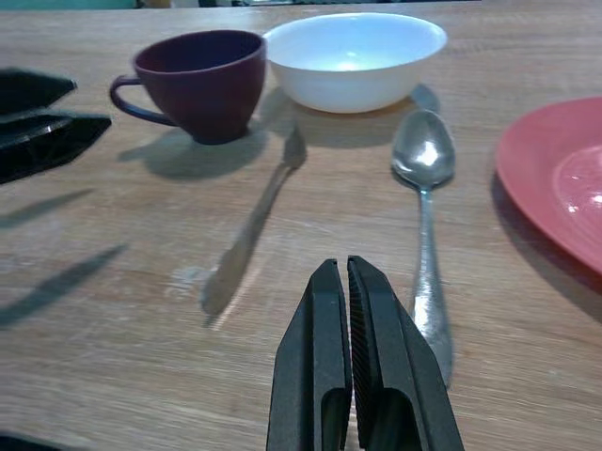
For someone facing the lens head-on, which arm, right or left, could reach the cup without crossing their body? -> Right.
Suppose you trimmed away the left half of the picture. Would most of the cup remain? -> No.
